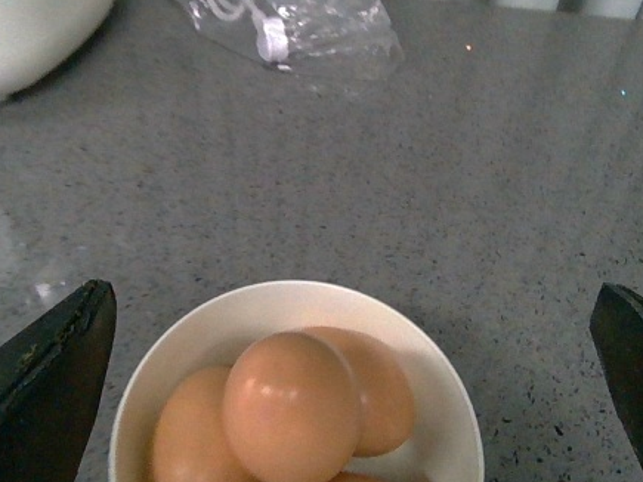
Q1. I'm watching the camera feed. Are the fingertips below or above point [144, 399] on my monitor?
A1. Above

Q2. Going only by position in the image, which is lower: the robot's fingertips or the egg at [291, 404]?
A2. The egg at [291, 404]

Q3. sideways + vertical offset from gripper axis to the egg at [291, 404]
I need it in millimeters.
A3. Left: 9 mm and down: 66 mm

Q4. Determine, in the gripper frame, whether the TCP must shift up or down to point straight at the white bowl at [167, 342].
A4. Down

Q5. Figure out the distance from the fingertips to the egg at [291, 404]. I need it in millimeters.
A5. 73 mm

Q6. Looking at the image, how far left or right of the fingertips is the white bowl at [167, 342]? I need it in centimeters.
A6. Left: 5.4 cm

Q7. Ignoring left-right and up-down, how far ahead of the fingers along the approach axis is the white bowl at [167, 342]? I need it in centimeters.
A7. 7.3 cm

